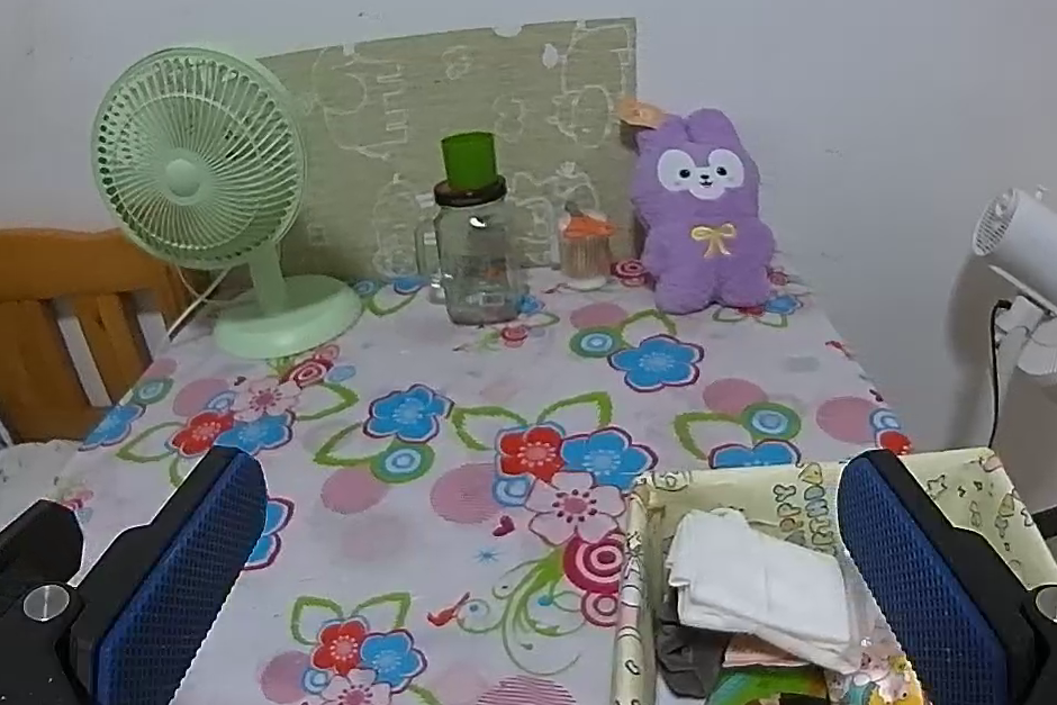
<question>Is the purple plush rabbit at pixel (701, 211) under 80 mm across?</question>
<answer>Nope.</answer>
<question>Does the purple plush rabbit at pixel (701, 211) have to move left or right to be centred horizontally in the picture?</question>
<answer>Left.</answer>
